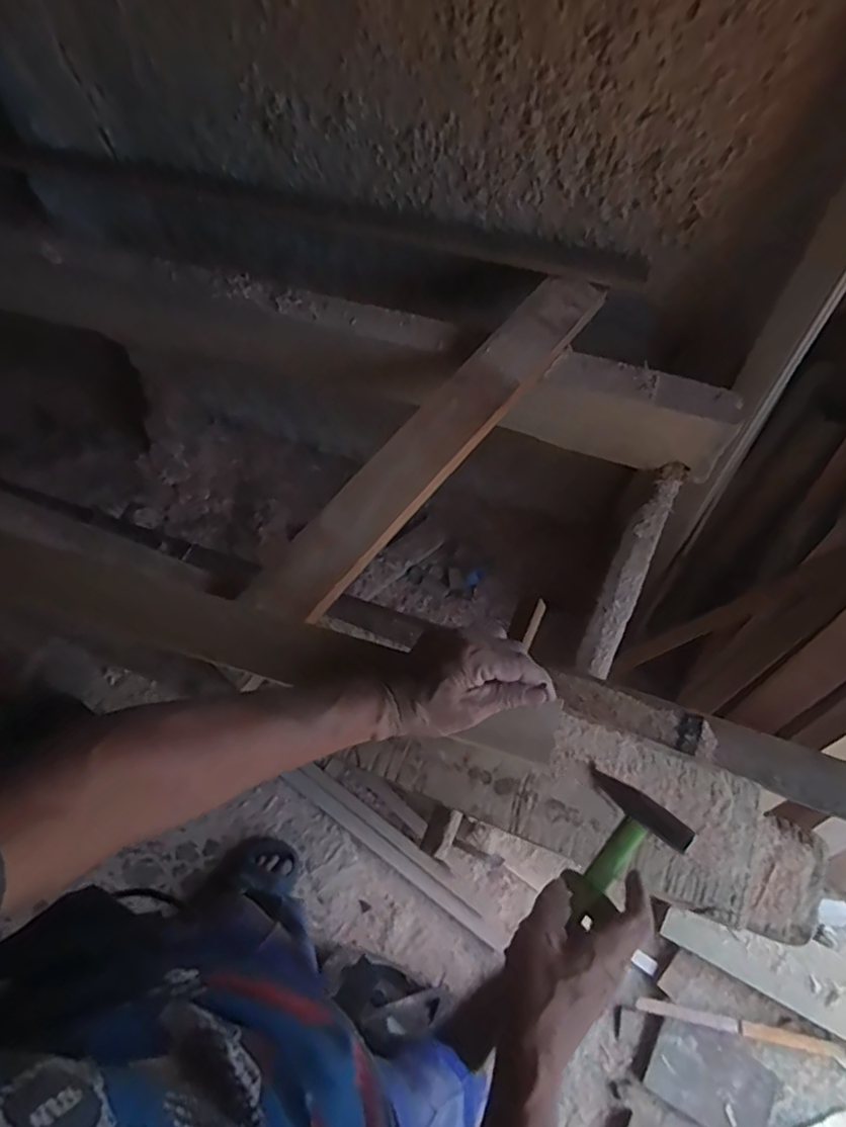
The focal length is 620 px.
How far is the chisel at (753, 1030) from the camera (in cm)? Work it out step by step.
Edge pixels: (636, 1003), (845, 1053)
Physical size ≈ 37.9 cm
Size in the image = √((845 − 636)² + (1053 − 1003)²) = 215 px
Distance from the camera = focal length × physical size ÷ size in the image = 620 × 37.9 ÷ 215 = 109.3 cm
